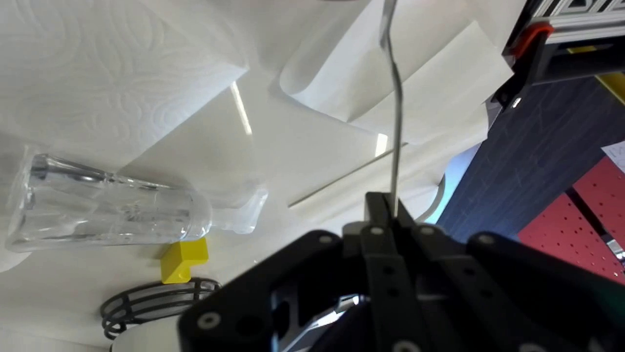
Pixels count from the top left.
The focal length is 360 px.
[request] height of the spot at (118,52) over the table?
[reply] 2.4 cm
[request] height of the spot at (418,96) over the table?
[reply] 1.6 cm
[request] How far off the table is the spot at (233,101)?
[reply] 0.0 cm
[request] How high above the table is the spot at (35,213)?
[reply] 3.6 cm
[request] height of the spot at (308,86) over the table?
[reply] 1.7 cm
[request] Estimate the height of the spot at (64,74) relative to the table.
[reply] 1.7 cm
